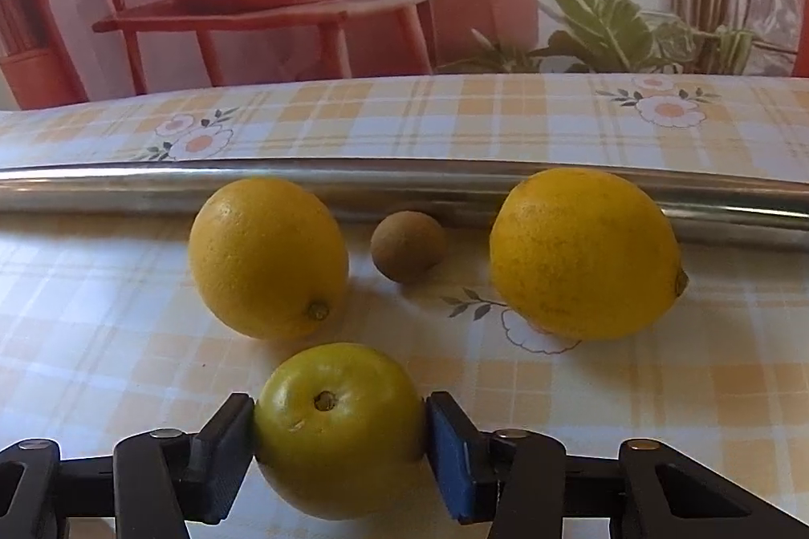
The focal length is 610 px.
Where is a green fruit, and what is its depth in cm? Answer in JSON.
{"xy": [340, 428], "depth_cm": 12.8}
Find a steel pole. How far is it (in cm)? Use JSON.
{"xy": [368, 179], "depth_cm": 24.1}
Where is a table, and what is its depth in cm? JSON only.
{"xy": [770, 428], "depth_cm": 15.2}
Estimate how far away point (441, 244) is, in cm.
22.5
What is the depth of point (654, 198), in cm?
20.5
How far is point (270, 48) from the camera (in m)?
0.704
